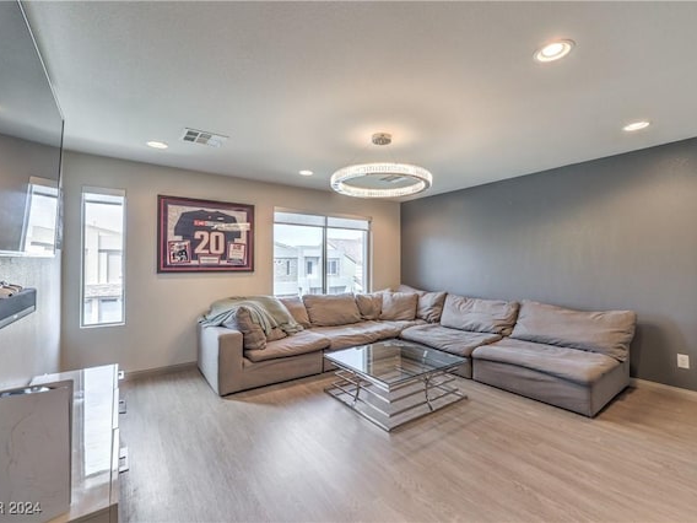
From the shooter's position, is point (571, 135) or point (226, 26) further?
point (571, 135)

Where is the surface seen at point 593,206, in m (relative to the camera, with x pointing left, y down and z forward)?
(-2.74, -0.61, 3.41)

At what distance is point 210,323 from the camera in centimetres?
363

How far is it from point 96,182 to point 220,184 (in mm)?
1225

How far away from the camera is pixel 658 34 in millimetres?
1529

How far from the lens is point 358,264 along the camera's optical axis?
561 centimetres

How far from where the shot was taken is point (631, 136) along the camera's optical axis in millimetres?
2738

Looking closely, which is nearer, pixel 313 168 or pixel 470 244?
pixel 313 168

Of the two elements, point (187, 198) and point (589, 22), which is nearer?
point (589, 22)

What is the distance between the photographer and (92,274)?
351 cm

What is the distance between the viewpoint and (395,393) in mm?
3027

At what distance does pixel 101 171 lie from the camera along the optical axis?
11.5 ft

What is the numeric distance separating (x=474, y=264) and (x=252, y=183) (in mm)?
3374

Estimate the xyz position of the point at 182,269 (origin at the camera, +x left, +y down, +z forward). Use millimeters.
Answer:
(1968, 93, 3911)

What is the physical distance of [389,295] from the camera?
16.4 feet

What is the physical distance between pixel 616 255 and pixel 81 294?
5.60 metres

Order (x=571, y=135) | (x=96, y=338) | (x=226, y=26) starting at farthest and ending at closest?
1. (x=96, y=338)
2. (x=571, y=135)
3. (x=226, y=26)

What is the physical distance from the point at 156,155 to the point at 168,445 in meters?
2.78

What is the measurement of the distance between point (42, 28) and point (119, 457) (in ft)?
6.70

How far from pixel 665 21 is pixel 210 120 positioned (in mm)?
2864

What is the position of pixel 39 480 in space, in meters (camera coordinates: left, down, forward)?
(0.93, 0.66, 1.02)

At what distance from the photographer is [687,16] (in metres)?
1.41

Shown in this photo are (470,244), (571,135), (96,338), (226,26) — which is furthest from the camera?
(470,244)
